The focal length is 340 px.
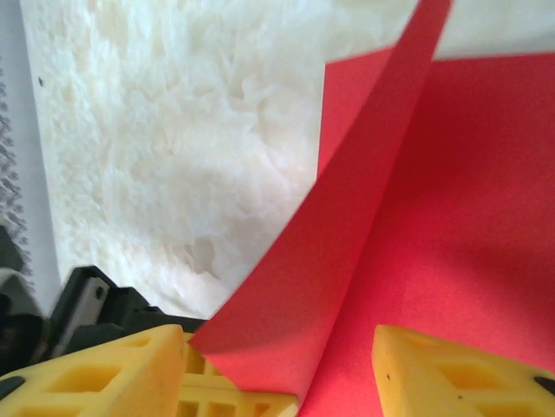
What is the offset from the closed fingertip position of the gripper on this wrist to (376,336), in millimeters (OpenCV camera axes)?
(25, -3, -4)

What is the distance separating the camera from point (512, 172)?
0.301 feet

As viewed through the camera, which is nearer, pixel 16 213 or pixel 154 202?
pixel 154 202

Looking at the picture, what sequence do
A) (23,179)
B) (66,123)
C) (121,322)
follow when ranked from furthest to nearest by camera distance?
1. (23,179)
2. (66,123)
3. (121,322)

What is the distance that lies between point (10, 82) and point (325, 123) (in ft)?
2.06

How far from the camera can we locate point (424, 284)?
114 millimetres

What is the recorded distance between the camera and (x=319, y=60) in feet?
0.45

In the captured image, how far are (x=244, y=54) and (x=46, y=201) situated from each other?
1.835 ft

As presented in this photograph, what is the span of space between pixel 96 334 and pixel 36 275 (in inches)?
22.90

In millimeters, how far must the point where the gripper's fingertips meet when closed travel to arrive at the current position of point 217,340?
19

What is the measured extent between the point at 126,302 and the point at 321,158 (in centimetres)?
10.8

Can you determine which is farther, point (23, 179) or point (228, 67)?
point (23, 179)

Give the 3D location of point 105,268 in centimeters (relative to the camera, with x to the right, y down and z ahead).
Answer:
(-19.5, 6.4, 38.4)

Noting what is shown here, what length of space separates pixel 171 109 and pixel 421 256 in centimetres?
18.5

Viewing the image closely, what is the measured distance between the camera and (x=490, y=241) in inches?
3.87

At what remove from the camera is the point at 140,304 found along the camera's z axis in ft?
0.52

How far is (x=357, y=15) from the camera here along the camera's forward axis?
122 millimetres

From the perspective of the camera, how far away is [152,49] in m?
0.24

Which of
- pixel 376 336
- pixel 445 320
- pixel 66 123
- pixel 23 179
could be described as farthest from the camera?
pixel 23 179

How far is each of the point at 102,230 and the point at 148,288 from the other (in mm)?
116

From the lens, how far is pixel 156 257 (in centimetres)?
27.8

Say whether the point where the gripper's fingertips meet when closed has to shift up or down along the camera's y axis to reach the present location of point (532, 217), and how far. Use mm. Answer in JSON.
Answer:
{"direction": "up", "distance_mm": 34}

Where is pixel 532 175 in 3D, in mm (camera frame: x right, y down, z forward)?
(67, -10, 89)

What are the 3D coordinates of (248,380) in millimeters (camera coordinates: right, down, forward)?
(-10, 57, 116)

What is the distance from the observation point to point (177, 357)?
8.8cm

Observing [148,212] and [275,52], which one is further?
[148,212]

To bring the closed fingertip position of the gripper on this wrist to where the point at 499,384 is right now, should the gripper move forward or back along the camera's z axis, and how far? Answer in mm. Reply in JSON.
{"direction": "back", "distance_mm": 30}
